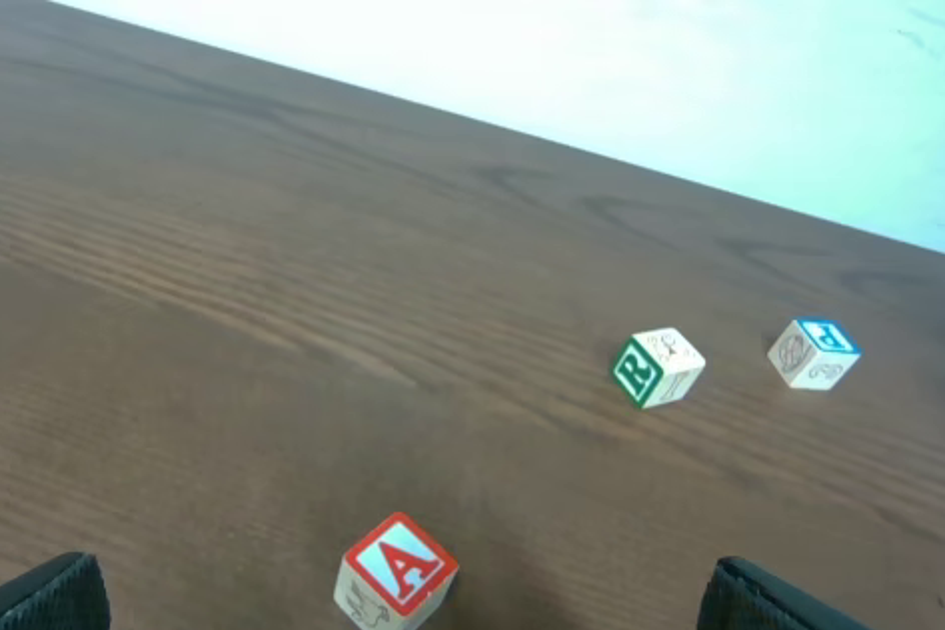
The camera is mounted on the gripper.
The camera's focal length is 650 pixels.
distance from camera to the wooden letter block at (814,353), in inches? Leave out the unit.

14.3

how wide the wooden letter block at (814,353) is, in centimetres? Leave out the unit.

4.3

